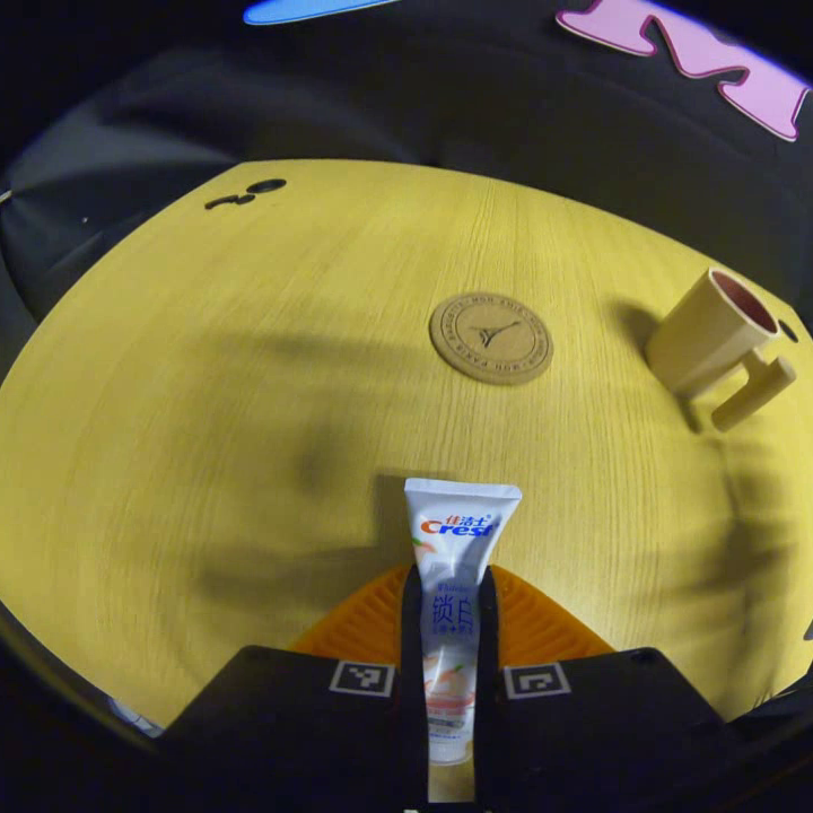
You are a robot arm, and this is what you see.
**Question:** Width of the round coaster please. I need it in mm.
**Answer:** roughly 92mm

**Question:** Determine the distance from the round coaster at column 488, row 331 to the white toothpaste tube at column 459, row 509. I need it in mm.
**Answer:** Roughly 161mm.

**Question:** Along the viewing direction, how far away is the white toothpaste tube (mm)?
**Answer:** Around 141mm.

